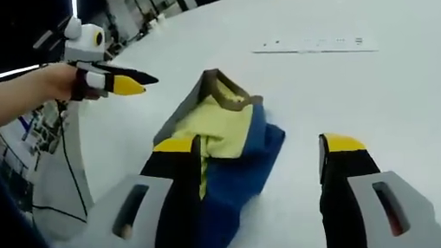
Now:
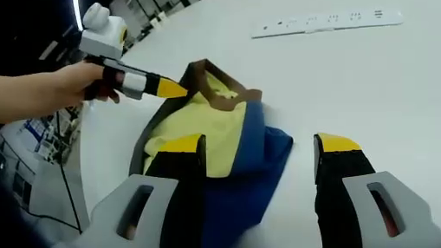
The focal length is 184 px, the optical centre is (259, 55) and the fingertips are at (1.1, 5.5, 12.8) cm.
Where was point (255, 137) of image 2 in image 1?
[259, 130]
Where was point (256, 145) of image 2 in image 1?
[259, 135]
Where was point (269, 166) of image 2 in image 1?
[268, 151]
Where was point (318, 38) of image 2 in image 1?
[314, 57]
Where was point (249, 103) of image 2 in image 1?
[254, 106]
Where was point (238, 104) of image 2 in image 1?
[246, 106]
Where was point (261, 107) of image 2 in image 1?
[263, 109]
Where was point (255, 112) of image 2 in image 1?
[259, 112]
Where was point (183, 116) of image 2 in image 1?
[199, 114]
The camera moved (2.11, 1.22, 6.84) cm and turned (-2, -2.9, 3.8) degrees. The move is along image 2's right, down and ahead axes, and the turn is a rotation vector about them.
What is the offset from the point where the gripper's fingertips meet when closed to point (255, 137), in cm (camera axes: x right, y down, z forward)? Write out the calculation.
Same point in image 1: (259, 130)
Lens distortion: small
Without the rotation = (259, 130) rotated by (2, 2.9, -3.8) degrees = (273, 122)
Parallax in x = 273 - 255 = 18 px
Pixels from centre = 273 - 259 = 14 px
Depth = (focal length × move right - pixels from centre × move ahead) / parallax = (184 × 2.11 - 14 × 6.84) / 18 = (388.24 - 95.76) / 18 = 292.48 / 18 = 16.2 cm
Right of the camera ≈ -0.4 cm
Down from the camera ≈ 7.7 cm
Offset = (right, down, depth) - fingertips = (-0.4, 7.7, 16.2) - (1.1, 5.5, 12.8) = (-1.5, 2.2, 3.4) cm
Between the fingers? no
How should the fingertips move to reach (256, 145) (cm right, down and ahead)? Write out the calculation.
Same point in image 1: (259, 135)
Lens distortion: small
Without the rotation = (259, 135) rotated by (2, 2.9, -3.8) degrees = (273, 127)
Parallax in y = 127 - 145 = -18 px
Pixels from centre = 127 - 55 = 72 px
Depth = (focal length × move down - pixels from centre × move ahead) / parallax = (184 × 1.22 - 72 × 6.84) / (-18) = (224.48 - 492.48) / (-18) = -268 / (-18) = 14.9 cm
Right of the camera ≈ -0.3 cm
Down from the camera ≈ 7.9 cm
Offset = (right, down, depth) - fingertips = (-0.3, 7.9, 14.9) - (1.1, 5.5, 12.8) = (-1.4, 2.4, 2.1) cm
Between the fingers? no
